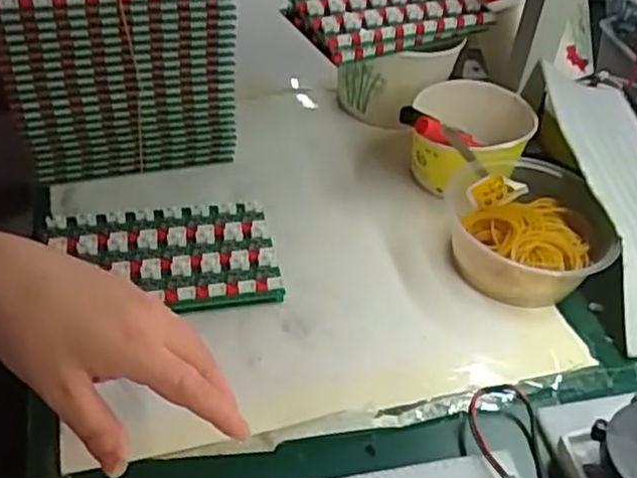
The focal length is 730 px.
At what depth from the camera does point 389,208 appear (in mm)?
667

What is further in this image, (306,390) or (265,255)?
(265,255)

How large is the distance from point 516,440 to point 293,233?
0.843 ft

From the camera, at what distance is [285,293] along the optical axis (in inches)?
22.02

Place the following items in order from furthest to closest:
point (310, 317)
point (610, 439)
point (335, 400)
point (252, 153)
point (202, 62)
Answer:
point (252, 153)
point (202, 62)
point (310, 317)
point (335, 400)
point (610, 439)

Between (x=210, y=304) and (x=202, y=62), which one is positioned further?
(x=202, y=62)

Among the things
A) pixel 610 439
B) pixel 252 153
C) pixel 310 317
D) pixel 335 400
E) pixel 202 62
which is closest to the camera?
pixel 610 439

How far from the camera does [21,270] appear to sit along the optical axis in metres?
0.357

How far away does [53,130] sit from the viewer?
23.92 inches

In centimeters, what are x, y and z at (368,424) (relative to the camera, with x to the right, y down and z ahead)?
(3.4, 12.5, 49.0)

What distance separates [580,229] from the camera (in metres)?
0.614

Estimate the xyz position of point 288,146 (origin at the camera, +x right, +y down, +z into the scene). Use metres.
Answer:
(-0.029, -0.090, 0.724)

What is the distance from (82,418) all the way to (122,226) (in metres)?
0.254

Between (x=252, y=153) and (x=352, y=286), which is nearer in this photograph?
(x=352, y=286)

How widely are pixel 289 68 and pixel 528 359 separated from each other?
0.434m

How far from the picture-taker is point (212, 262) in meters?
0.566

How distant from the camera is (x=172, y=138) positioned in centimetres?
65.4

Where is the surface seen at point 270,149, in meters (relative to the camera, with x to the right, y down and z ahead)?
(-0.046, -0.086, 0.713)

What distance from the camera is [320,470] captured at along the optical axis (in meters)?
0.452

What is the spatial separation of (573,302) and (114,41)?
1.354 ft

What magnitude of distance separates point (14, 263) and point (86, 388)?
0.226 feet

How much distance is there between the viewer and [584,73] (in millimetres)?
768

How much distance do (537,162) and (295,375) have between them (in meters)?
0.287
